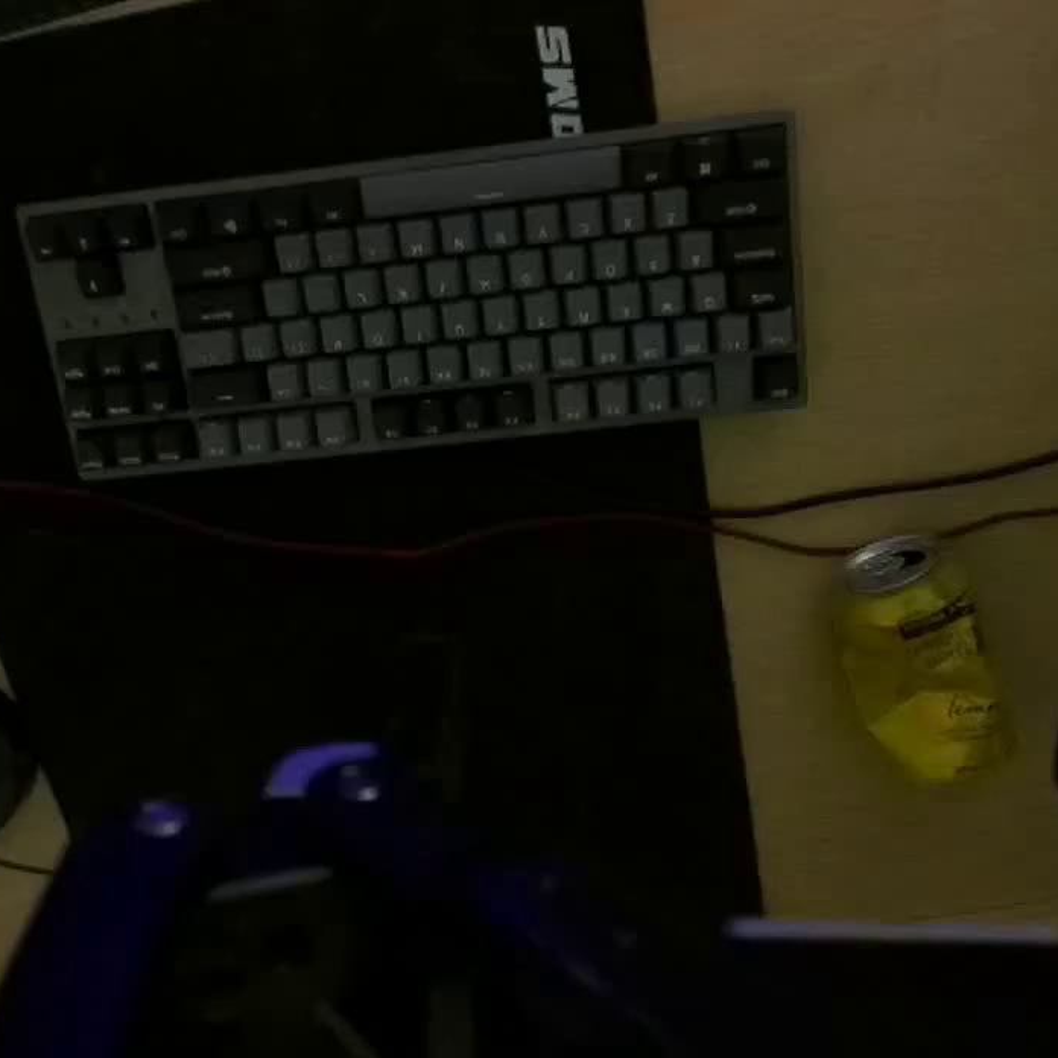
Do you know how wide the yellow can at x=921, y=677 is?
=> 2.8 inches.
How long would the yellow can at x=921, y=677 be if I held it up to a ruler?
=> 5.1 inches.
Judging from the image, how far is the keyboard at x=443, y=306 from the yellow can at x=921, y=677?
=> 11.6 inches.
